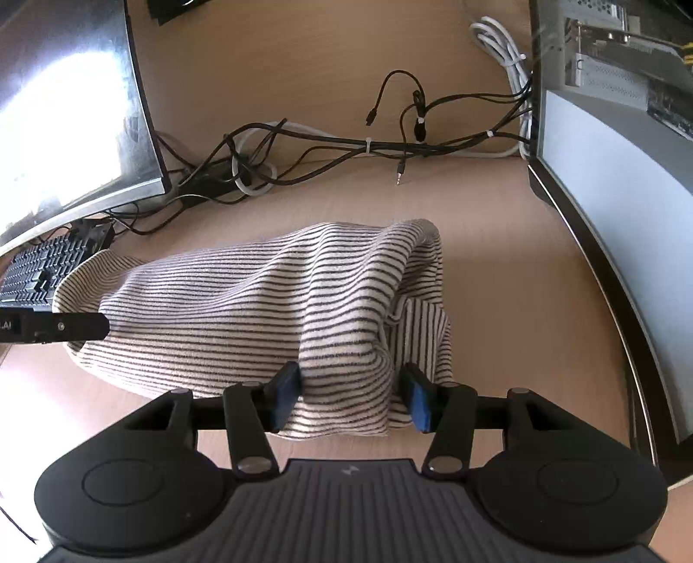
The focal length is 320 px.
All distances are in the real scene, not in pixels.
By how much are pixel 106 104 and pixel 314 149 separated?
28.9 cm

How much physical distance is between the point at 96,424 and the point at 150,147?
241 millimetres

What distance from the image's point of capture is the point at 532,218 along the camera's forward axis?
28.4cm

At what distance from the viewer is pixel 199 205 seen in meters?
0.42

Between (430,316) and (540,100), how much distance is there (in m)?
0.29

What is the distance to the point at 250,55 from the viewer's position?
1.094ft

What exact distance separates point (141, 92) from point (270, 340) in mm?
251

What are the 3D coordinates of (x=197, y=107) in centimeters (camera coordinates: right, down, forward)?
(-23.3, -28.3, 39.8)

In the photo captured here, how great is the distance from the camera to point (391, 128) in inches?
14.66

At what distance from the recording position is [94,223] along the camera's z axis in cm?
36.7

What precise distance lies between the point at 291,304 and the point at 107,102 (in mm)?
282

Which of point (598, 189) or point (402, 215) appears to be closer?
point (598, 189)

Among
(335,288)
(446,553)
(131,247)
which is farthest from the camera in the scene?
(131,247)

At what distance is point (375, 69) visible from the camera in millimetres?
329

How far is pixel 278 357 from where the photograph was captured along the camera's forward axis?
0.14 m

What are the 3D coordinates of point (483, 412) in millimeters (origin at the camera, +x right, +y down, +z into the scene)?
(37, 34, 82)

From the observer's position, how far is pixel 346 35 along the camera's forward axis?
303 mm

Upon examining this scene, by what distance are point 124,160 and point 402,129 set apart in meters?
0.32

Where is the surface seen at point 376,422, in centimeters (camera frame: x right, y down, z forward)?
(1.0, 5.1, 12.0)

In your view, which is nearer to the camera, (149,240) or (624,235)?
(624,235)

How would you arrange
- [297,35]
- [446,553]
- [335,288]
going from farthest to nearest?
1. [297,35]
2. [335,288]
3. [446,553]

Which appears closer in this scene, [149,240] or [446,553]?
[446,553]

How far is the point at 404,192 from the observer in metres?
0.34
